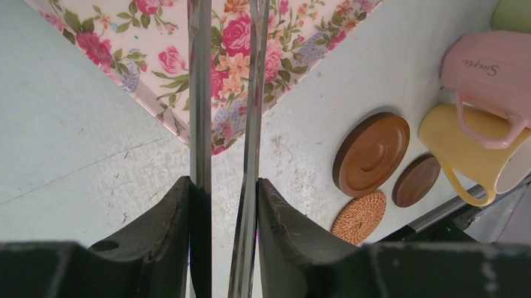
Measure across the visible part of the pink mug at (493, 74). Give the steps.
Real size ~ 12.1 cm
Endpoints: (493, 31), (493, 148)
Size in pixels = 148 - 31 = 117 px
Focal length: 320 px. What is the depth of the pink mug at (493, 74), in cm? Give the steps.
Depth = focal length * real size / size in pixels = 320 * 12.1 / 117 = 33.1 cm
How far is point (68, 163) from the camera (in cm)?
22.5
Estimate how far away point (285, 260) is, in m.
0.080
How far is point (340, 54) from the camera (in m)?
0.290
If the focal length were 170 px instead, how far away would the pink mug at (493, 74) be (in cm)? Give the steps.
Depth = focal length * real size / size in pixels = 170 * 12.1 / 117 = 17.6 cm
